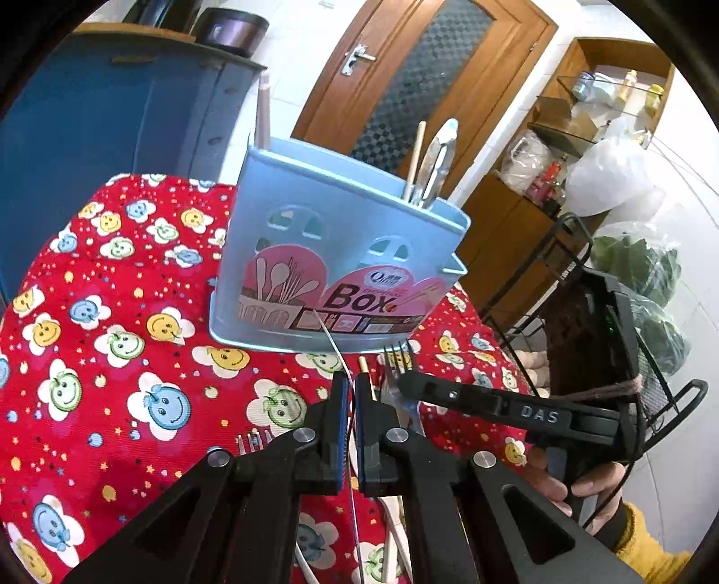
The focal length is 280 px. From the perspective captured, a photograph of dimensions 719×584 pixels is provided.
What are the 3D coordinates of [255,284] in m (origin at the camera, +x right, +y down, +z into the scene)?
(-0.059, -0.014, 0.161)

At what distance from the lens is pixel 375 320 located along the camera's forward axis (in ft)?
0.730

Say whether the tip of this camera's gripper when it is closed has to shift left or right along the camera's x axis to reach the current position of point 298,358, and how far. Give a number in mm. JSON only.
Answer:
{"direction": "left", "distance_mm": 40}

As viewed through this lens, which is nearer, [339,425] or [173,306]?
[339,425]

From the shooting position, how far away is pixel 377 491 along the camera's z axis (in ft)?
0.222

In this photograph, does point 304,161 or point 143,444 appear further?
point 304,161

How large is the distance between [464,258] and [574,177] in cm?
66.0

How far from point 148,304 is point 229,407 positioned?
11.4 centimetres

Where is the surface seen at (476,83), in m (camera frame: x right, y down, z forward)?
(0.603, -1.100, 0.925)

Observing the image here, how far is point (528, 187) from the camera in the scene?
0.937 m

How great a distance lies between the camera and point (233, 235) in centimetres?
14.1

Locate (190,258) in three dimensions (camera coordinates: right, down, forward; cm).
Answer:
(-15.4, -4.6, 22.7)

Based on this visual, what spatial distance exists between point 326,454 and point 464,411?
0.110 metres

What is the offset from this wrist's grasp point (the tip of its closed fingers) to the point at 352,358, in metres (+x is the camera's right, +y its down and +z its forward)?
(0.000, 0.008, 0.099)

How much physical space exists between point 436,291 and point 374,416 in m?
0.156

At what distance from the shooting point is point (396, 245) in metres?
0.165

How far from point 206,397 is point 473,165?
5.040 feet

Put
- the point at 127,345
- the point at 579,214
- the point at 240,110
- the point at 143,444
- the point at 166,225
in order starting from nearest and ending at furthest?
1. the point at 143,444
2. the point at 127,345
3. the point at 166,225
4. the point at 579,214
5. the point at 240,110

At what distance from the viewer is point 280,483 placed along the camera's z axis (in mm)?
60

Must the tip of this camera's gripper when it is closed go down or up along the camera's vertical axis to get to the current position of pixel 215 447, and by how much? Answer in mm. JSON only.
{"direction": "down", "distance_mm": 45}

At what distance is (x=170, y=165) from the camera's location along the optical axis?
0.684m

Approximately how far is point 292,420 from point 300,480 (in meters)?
0.101

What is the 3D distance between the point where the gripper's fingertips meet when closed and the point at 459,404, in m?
0.074

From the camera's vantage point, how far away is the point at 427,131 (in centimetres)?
113.0

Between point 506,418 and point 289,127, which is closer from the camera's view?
point 506,418

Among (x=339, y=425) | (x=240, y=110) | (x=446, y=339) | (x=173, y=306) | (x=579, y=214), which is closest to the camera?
(x=339, y=425)

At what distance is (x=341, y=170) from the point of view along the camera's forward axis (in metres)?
0.186
